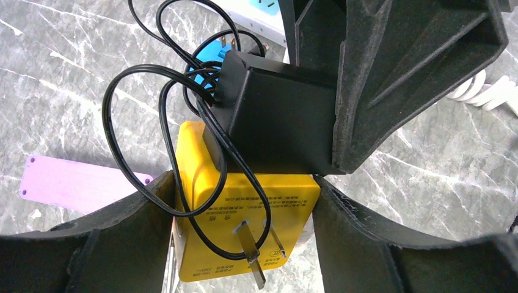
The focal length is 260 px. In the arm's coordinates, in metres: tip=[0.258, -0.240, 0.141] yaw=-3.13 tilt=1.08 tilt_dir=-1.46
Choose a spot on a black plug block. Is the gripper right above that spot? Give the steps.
Black plug block: pixel (272, 109)
Spot straight below the gripper: (247, 179)
Offset right in the image ≈ 0.020 m
Offset up in the image ≈ 0.025 m
Image right, in the arm's axes = (cos(yaw), sin(yaw)) = (cos(-3.13), sin(-3.13)) = (-1.000, -0.012)
Image up, in the arm's axes = (-sin(yaw), cos(yaw)) = (0.012, -1.000)
Move = offset right · image right + offset up · image up = 0.020 · (-1.000, -0.012) + 0.025 · (0.012, -1.000) = (-0.020, -0.025) m
Target = tip + move = (0.258, -0.240) + (-0.020, -0.025) = (0.238, -0.265) m
Length of the move = √((-0.020)² + (-0.025)²) = 0.032 m
Lined up (within 0.02 m)? 0.032 ≥ 0.02, so no
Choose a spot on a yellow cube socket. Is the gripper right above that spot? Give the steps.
Yellow cube socket: pixel (292, 190)
Spot straight below the gripper: (247, 179)
Offset right in the image ≈ 0.026 m
Offset up in the image ≈ -0.006 m
Image right, in the arm's axes = (cos(yaw), sin(yaw)) = (cos(-3.13), sin(-3.13)) = (-1.000, -0.012)
Image up, in the arm's axes = (-sin(yaw), cos(yaw)) = (0.012, -1.000)
Move = offset right · image right + offset up · image up = 0.026 · (-1.000, -0.012) + (-0.006) · (0.012, -1.000) = (-0.026, 0.006) m
Target = tip + move = (0.258, -0.240) + (-0.026, 0.006) = (0.232, -0.234) m
Length of the move = √((-0.026)² + 0.006²) = 0.027 m
Lined up (within 0.02 m)? 0.027 ≥ 0.02, so no
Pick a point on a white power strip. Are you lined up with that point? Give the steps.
White power strip: pixel (265, 24)
Spot straight below the gripper: (247, 179)
Offset right in the image ≈ -0.004 m
Offset up in the image ≈ 0.164 m
Image right, in the arm's axes = (cos(yaw), sin(yaw)) = (cos(-3.13), sin(-3.13)) = (-1.000, -0.012)
Image up, in the arm's axes = (-sin(yaw), cos(yaw)) = (0.012, -1.000)
Move = offset right · image right + offset up · image up = -0.004 · (-1.000, -0.012) + 0.164 · (0.012, -1.000) = (0.006, -0.164) m
Target = tip + move = (0.258, -0.240) + (0.006, -0.164) = (0.264, -0.404) m
Length of the move = √(0.006² + (-0.164)²) = 0.164 m
Lined up (within 0.02 m)? 0.164 ≥ 0.02, so no
